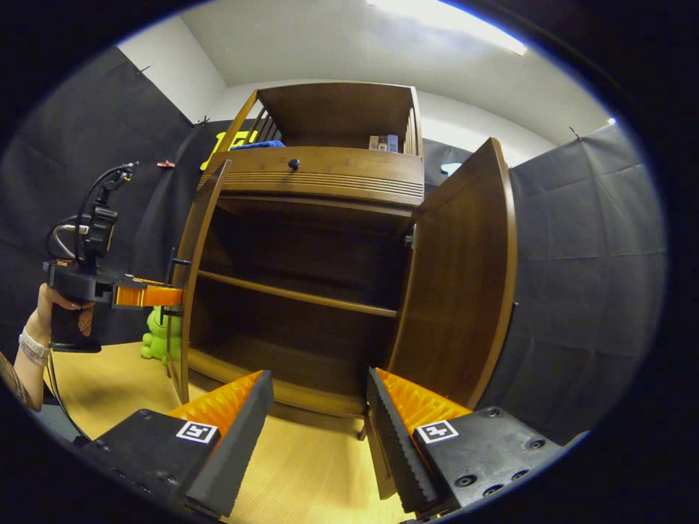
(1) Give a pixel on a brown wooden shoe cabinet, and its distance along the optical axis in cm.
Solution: <325, 175>, 49.8 cm
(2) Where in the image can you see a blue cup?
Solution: I can't answer that: there isn't a blue cup in the photo.
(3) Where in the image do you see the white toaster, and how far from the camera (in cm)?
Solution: The camera can't see the white toaster from here.
